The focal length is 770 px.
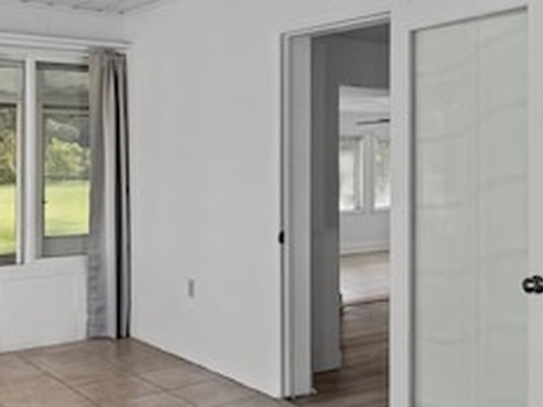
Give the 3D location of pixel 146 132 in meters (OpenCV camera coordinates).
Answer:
(-0.98, -0.57, 6.06)

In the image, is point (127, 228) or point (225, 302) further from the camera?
point (127, 228)

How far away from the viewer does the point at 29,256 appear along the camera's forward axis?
605 cm

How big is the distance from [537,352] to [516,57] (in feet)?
3.94

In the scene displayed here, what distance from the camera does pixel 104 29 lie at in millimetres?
6231

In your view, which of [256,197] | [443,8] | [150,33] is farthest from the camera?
[150,33]

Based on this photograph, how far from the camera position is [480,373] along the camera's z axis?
339cm

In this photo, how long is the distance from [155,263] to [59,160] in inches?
45.8

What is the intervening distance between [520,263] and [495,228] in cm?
20

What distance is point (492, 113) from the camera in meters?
3.27

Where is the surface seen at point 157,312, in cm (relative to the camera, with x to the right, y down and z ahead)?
(-86, 83, 596)

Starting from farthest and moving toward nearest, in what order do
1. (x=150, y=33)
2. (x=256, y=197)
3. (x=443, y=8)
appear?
(x=150, y=33)
(x=256, y=197)
(x=443, y=8)

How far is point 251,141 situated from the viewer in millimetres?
4846

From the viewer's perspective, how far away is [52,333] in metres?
6.11

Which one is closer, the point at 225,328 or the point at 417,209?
the point at 417,209

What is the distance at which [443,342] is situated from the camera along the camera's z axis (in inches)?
141

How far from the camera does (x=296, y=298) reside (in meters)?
4.71

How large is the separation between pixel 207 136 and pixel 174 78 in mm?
653

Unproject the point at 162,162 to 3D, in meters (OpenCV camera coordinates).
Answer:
(-0.82, -0.32, 5.87)

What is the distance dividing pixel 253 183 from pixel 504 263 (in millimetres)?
1965

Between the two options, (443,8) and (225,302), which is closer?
(443,8)

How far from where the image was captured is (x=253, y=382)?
4.89 m

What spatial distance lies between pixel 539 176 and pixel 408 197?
31.1 inches
